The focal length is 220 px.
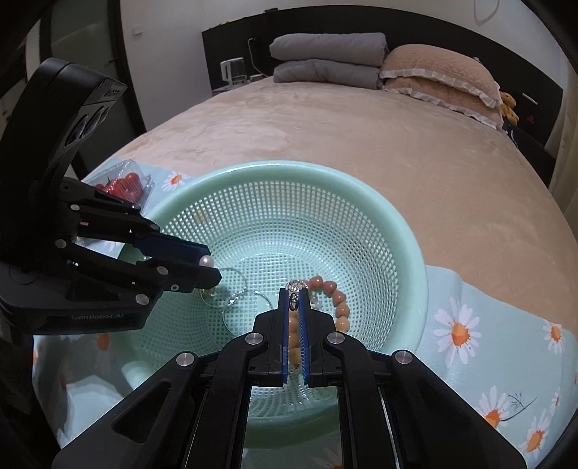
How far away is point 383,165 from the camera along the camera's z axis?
1.037 feet

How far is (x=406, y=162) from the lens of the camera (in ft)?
1.068

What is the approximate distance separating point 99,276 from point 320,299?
0.524 ft

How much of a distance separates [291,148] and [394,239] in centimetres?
28.7

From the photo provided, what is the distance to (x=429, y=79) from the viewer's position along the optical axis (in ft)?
2.305

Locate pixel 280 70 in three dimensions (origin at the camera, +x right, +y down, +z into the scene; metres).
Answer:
(-0.044, -0.960, 0.988)

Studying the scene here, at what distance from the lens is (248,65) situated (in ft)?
4.503

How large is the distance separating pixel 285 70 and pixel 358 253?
124.0 cm

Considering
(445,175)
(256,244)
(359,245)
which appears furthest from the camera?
(445,175)

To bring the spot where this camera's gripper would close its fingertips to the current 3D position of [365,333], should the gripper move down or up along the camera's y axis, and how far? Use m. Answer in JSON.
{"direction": "down", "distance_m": 0.030}

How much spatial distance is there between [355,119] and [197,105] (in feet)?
2.344

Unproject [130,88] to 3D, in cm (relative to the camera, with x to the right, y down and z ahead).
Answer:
(-121.7, -117.6, 108.4)

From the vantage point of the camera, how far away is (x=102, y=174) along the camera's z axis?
0.910ft

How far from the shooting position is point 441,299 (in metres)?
0.156

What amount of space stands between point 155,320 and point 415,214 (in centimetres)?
29.0

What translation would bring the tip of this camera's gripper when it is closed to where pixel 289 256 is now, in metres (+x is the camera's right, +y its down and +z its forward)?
(0.000, -0.021, 0.085)

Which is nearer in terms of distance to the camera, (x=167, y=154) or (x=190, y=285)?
(x=190, y=285)

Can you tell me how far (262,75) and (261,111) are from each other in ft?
3.530

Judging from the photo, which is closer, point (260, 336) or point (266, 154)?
point (260, 336)

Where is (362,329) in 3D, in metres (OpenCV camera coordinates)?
(0.055, 0.066, 0.148)

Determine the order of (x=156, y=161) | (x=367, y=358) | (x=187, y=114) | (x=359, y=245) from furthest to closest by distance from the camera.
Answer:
(x=187, y=114) → (x=156, y=161) → (x=359, y=245) → (x=367, y=358)

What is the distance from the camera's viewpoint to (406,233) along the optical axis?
0.421 feet

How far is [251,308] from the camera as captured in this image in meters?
0.181

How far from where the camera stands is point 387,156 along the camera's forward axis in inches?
13.23

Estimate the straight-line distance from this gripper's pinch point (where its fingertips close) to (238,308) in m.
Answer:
0.071

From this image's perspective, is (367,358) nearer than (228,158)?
Yes

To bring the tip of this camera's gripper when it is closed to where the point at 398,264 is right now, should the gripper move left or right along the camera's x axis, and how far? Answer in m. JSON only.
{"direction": "right", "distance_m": 0.067}
